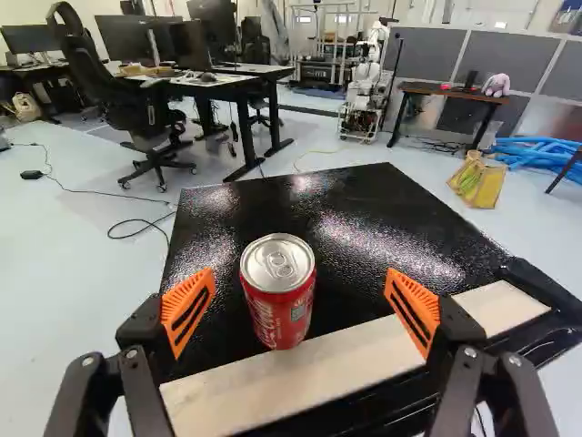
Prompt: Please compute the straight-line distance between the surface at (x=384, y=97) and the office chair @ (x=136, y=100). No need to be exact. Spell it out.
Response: Eight feet.

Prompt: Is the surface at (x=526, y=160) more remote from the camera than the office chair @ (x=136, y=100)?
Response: Yep.

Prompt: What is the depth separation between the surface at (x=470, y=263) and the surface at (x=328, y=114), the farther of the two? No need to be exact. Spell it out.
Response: Eleven feet.

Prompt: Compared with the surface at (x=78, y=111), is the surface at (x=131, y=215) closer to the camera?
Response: Yep.

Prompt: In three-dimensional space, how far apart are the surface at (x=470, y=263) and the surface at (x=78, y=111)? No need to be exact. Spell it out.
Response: Nineteen feet.

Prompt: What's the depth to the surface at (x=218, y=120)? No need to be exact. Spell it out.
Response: Eleven feet.

